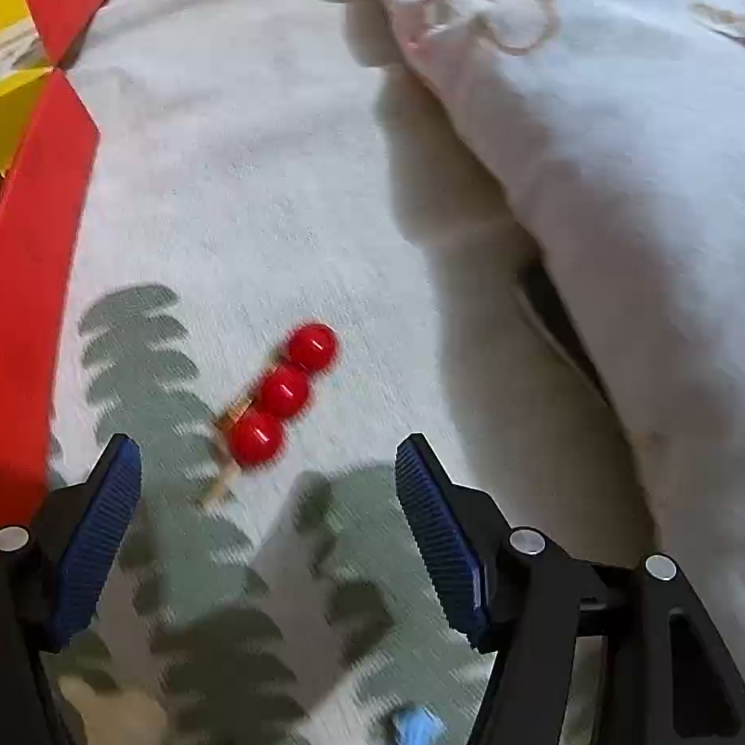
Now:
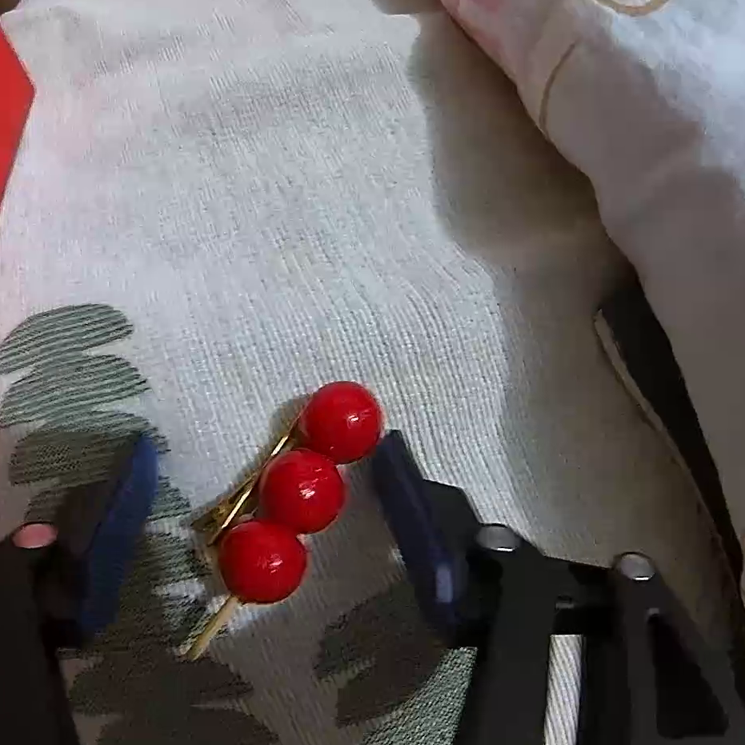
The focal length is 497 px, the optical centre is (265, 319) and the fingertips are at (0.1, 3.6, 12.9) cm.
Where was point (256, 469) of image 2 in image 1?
[255, 383]
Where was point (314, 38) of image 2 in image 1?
[307, 89]
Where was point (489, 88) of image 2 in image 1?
[435, 119]
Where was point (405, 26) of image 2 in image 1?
[373, 77]
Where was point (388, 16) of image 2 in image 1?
[362, 68]
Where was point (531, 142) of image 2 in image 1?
[464, 156]
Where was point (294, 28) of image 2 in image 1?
[294, 81]
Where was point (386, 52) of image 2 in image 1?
[359, 98]
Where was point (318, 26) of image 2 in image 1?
[311, 78]
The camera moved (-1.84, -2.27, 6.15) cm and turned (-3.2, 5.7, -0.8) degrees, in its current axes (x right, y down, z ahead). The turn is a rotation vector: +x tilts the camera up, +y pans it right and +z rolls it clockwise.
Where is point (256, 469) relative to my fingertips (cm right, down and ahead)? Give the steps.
In image 1: (255, 383)
Lens distortion: small
With the camera's turn undone = (255, 383) rotated by (3.2, -5.7, 0.8) degrees = (205, 355)
Parallax in y = 355 - 469 = -114 px
Pixels from centre = 355 - 319 = 36 px
Depth = (focal length * move down - pixels from centre * move ahead) / parallax = (497 * (-2.27) - 36 * 6.15) / (-114) = (-1128.19 - 221.4) / (-114) = -1349.59 / (-114) = 11.8 cm
Right of the camera = (x - centre x) * depth / focal length = (256 - 265) * 11.8 / 497 = -0.2 cm
Down from the camera = (y - centre y) * depth / focal length = (469 - 319) * 11.8 / 497 = 3.6 cm
Offset = (right, down, depth) - fingertips = (-0.2, 3.6, 11.8) - (0.1, 3.6, 12.9) = (-0.3, 0.0, -1.1) cm
Between the fingers? yes
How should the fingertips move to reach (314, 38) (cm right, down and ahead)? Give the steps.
In image 1: (307, 89)
Lens distortion: noticeable, but triangulation still works here
With the camera's turn undone = (307, 89) rotated by (3.2, -5.7, 0.8) degrees = (261, 56)
Parallax in x = 261 - 314 = -53 px
Pixels from centre = 261 - 265 = -4 px
Depth = (focal length * move right - pixels from centre * move ahead) / parallax = (497 * (-1.84) - (-4) * 6.15) / (-53) = (-914.48 - (-24.6)) / (-53) = -889.88 / (-53) = 16.8 cm
Right of the camera ≈ 1.8 cm
Down from the camera ≈ -10.7 cm
Offset = (right, down, depth) - fingertips = (1.8, -10.7, 16.8) - (0.1, 3.6, 12.9) = (1.7, -14.3, 3.9) cm
Between the fingers? no
